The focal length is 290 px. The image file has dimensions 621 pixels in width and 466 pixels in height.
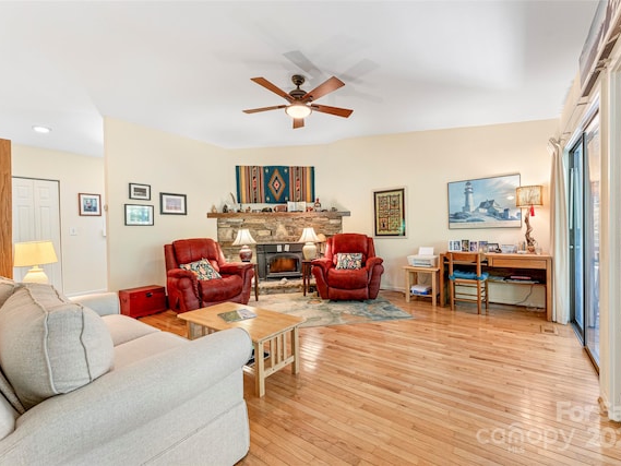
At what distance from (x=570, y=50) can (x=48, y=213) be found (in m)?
7.07

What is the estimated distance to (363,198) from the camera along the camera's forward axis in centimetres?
500

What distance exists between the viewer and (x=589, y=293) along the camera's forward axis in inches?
98.3

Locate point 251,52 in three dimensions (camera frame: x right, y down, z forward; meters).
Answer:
(-0.48, -1.48, 2.38)

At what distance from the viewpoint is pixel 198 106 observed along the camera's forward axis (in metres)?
3.48

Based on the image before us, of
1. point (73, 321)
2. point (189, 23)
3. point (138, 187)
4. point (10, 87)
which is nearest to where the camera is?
point (73, 321)

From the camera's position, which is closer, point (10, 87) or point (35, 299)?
point (35, 299)

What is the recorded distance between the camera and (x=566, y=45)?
219 centimetres

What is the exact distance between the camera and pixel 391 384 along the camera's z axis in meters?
1.98

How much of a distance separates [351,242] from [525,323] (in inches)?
93.8

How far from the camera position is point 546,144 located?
359 centimetres

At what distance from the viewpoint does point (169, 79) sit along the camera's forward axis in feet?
9.27

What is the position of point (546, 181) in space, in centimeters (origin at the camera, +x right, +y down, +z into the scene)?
(302, -66, 357)

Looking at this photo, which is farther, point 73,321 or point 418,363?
point 418,363

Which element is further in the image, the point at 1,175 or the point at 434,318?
the point at 434,318

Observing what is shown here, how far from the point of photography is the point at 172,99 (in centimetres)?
330

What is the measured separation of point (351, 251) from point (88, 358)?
379 centimetres

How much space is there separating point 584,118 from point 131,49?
145 inches

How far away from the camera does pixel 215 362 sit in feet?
3.95

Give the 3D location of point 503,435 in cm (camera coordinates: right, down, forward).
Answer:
(102, 107, 148)

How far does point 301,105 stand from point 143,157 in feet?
8.92

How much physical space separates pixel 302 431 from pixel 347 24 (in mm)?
2630

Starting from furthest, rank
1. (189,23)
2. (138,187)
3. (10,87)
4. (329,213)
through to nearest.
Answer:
(329,213) > (138,187) > (10,87) > (189,23)
